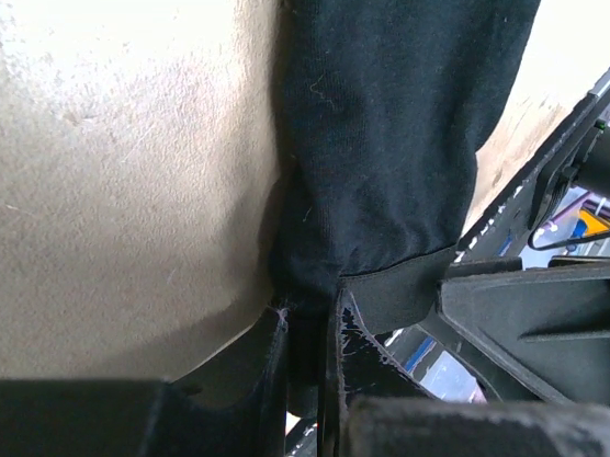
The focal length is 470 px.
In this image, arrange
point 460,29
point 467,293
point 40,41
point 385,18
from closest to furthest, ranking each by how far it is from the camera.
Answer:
1. point 40,41
2. point 385,18
3. point 460,29
4. point 467,293

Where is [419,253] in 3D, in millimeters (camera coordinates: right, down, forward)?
(44, 10, 176)

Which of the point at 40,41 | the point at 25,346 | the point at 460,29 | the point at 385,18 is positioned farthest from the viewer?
the point at 460,29

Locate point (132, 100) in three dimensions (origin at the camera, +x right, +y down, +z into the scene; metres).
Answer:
(-0.029, -0.022, 0.083)

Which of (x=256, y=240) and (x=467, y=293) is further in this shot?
(x=467, y=293)

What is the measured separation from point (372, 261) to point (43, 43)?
0.114m

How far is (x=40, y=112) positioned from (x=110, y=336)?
0.172 ft

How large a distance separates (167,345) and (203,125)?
0.058 m

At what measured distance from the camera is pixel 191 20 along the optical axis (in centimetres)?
8.3

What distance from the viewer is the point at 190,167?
10.0 centimetres

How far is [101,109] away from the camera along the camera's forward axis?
8.0 centimetres

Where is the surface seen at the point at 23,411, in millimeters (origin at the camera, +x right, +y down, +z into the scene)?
(-19, 13, 34)

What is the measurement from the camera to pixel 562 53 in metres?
0.273

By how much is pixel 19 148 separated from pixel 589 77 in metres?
0.425

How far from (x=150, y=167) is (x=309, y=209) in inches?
1.91

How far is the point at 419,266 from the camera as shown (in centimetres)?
17.1

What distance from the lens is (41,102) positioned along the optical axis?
0.237 ft

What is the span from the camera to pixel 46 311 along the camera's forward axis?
9.1 cm

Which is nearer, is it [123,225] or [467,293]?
[123,225]

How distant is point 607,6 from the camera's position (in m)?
0.304

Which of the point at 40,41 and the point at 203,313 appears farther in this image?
the point at 203,313

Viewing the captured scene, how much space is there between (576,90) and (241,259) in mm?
342

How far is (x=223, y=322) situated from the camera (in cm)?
13.6
